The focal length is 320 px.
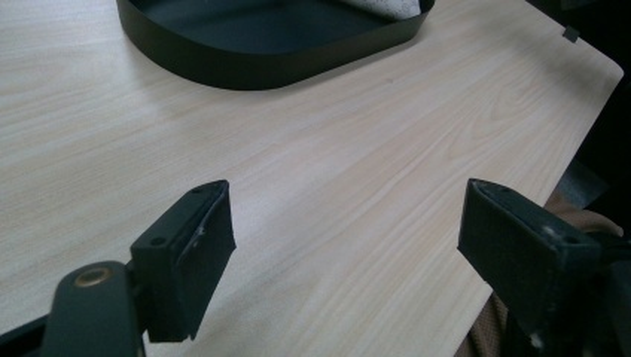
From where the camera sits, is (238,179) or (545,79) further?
(545,79)

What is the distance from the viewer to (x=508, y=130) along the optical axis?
27.5 centimetres

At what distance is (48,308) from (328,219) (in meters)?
0.12

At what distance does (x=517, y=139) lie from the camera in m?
0.27

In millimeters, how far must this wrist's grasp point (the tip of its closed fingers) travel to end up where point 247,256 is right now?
65

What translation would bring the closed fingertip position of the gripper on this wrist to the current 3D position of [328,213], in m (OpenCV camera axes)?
(-0.003, 0.013, 0.065)

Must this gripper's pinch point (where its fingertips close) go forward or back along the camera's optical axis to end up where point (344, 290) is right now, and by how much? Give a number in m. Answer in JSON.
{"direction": "forward", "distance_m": 0.043}

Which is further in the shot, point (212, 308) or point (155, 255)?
point (212, 308)

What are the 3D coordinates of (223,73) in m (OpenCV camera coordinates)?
(-0.055, -0.064, 0.196)

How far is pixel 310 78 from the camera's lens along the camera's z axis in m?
0.24

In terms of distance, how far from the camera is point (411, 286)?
0.17 metres

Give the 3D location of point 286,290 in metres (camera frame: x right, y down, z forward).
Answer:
(-0.013, 0.052, 0.148)

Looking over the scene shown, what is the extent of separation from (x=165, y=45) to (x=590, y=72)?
49.2cm

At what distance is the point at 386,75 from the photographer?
267 mm

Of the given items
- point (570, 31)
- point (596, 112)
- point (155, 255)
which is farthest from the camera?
point (570, 31)

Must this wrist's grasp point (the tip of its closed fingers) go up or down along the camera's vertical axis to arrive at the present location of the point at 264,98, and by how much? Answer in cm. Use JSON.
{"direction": "up", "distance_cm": 5.9}

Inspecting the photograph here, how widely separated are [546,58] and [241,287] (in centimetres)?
44.4

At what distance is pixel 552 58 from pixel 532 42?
0.03 meters

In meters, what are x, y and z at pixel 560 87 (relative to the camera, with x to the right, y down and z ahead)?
(0.274, -0.101, 0.355)

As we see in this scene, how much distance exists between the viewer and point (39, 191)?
14.1 cm

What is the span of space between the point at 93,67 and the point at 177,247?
176mm

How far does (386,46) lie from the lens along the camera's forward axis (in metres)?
0.28

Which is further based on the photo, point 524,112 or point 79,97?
point 524,112

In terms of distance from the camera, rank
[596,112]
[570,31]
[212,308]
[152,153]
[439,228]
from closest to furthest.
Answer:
[212,308], [152,153], [439,228], [596,112], [570,31]

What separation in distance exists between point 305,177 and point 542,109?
0.27m

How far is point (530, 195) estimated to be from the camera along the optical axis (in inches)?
9.26

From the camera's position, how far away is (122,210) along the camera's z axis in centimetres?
14.7
